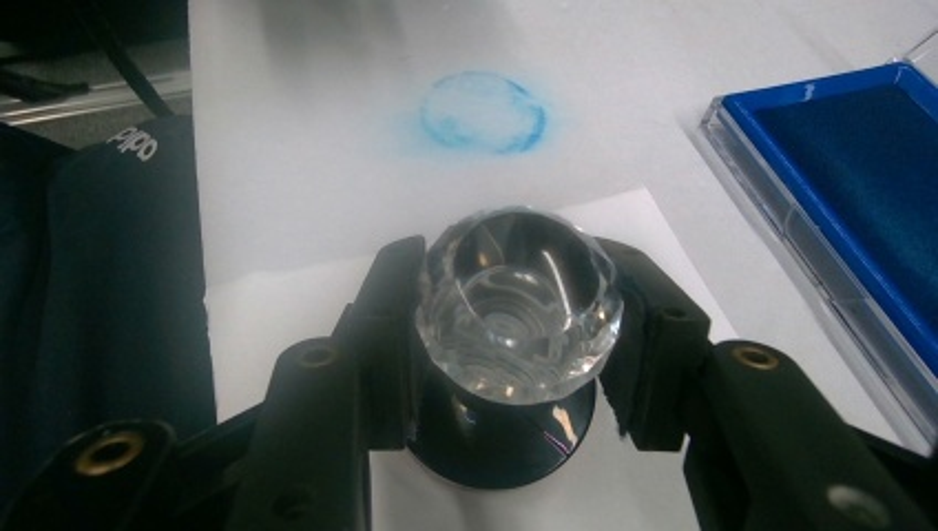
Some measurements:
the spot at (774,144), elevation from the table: 1.5 cm.
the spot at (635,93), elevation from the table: 0.0 cm.
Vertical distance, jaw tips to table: 3.3 cm.
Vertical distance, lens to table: 13.3 cm.
